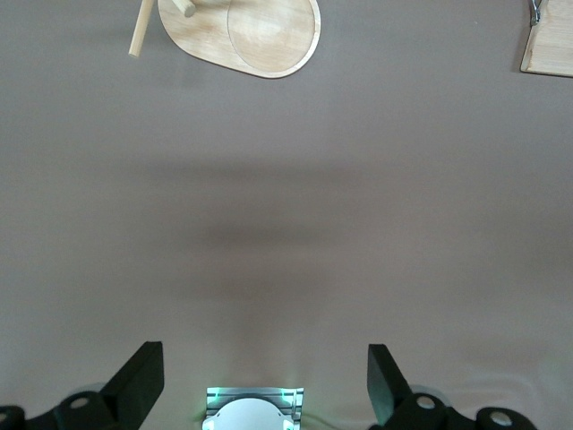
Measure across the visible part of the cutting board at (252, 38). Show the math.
True size ≈ 20.1 cm
Opposite edges: (172, 38), (318, 38)
Size in pixels = 318 - 172 = 146 px
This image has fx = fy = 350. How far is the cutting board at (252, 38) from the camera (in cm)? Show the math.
Depth = focal length * true size / size in pixels = 350 * 20.1 / 146 = 48.2 cm
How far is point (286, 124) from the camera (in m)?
0.520
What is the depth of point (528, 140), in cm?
55.7
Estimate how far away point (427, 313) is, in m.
0.655
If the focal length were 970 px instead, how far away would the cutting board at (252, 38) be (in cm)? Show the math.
Depth = focal length * true size / size in pixels = 970 * 20.1 / 146 = 133.5 cm
